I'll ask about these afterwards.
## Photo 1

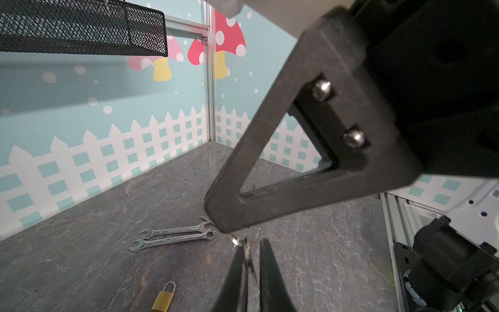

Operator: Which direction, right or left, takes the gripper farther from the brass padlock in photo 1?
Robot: Right
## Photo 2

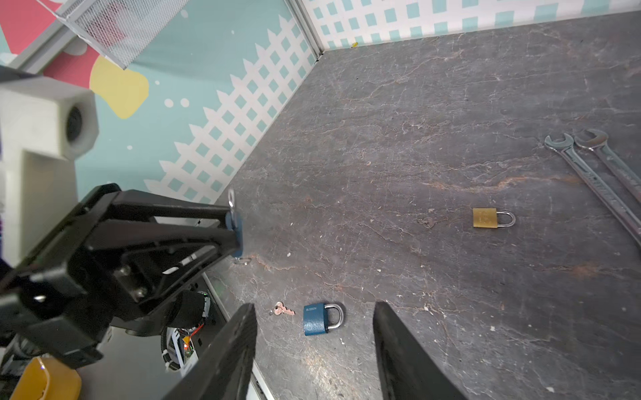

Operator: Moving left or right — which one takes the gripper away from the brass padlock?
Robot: Left
